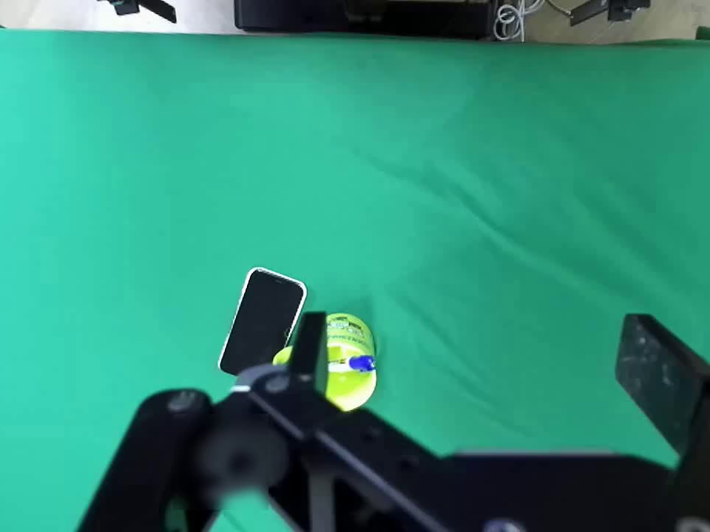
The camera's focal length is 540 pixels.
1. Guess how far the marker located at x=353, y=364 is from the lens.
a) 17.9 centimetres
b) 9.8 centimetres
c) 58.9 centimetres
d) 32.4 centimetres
c
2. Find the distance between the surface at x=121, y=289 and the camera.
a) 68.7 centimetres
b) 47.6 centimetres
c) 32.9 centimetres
a
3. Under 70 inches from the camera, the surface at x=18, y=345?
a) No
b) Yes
b
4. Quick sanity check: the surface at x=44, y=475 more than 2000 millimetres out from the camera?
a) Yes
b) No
b
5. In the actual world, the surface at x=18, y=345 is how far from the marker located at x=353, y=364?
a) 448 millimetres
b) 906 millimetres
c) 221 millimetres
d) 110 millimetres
a
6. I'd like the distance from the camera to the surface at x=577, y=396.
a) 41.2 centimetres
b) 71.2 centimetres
b
